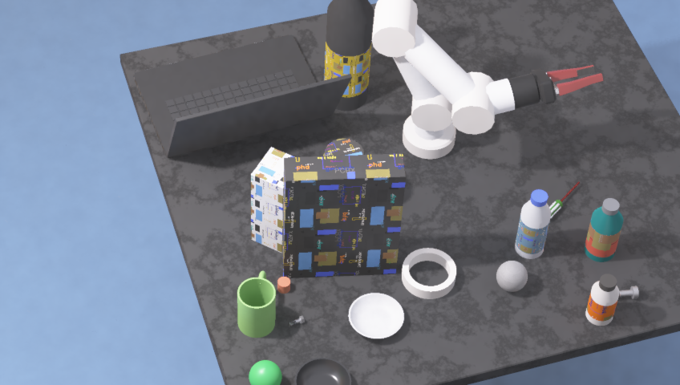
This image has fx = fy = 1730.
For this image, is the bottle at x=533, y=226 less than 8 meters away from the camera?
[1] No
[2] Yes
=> 2
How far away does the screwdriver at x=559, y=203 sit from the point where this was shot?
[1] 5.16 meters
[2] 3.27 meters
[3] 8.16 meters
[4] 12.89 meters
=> 2
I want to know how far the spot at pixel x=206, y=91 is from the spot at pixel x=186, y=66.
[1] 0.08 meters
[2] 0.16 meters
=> 1
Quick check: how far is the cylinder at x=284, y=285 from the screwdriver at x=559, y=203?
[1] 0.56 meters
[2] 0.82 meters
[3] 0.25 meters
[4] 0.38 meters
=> 1
